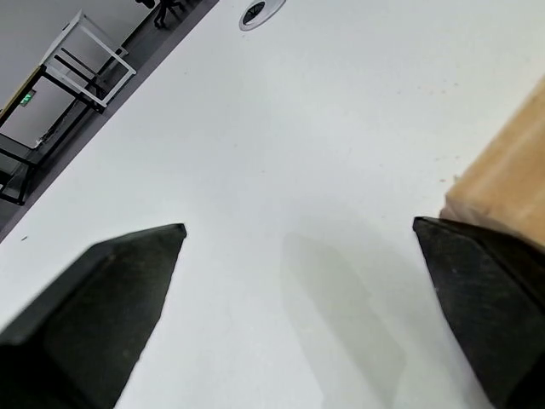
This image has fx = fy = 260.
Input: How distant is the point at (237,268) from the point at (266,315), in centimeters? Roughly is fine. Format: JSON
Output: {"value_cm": 3}
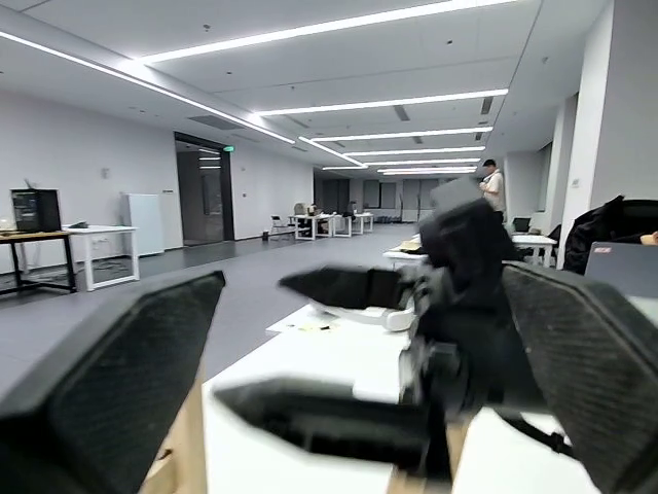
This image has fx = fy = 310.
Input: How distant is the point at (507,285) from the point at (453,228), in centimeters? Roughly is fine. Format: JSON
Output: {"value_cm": 5}
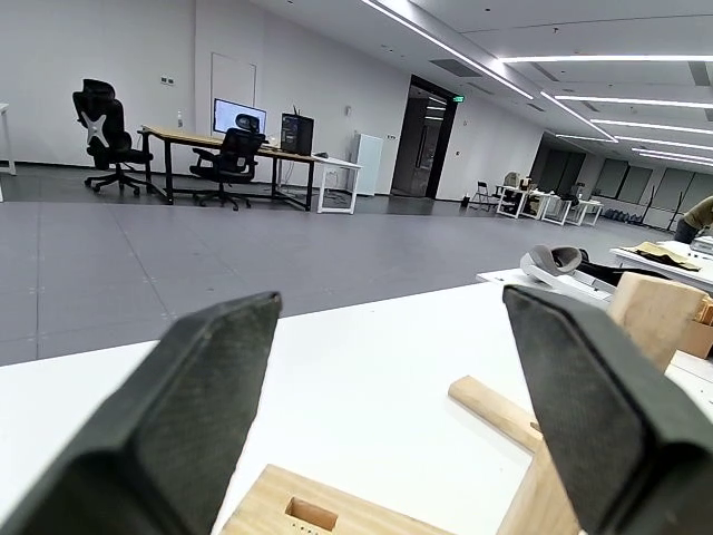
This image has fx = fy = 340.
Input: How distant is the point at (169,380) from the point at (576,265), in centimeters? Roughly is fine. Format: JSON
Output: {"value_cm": 110}
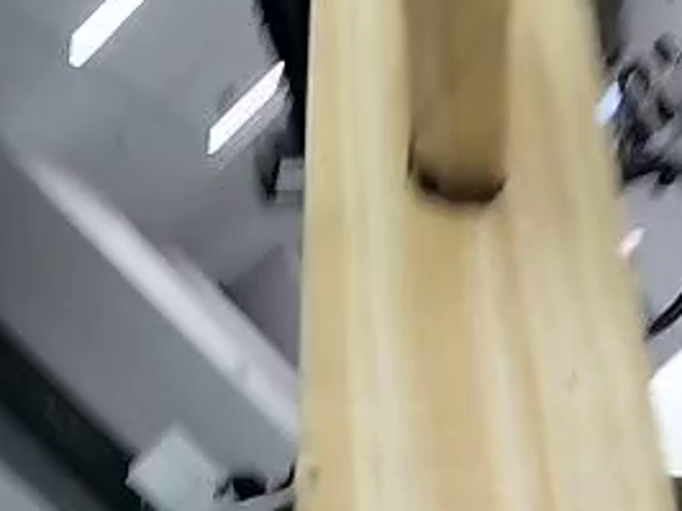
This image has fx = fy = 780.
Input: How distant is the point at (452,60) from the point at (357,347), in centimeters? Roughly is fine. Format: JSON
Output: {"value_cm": 3}
